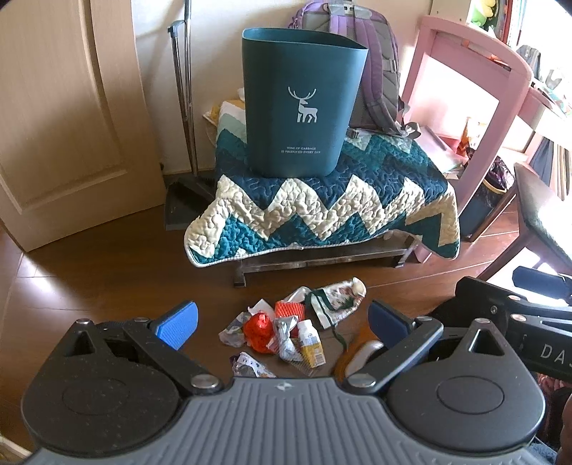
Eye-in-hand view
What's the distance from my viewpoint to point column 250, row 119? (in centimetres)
45.2
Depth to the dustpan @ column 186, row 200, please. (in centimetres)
94.2
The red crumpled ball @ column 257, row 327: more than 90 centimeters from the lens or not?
No
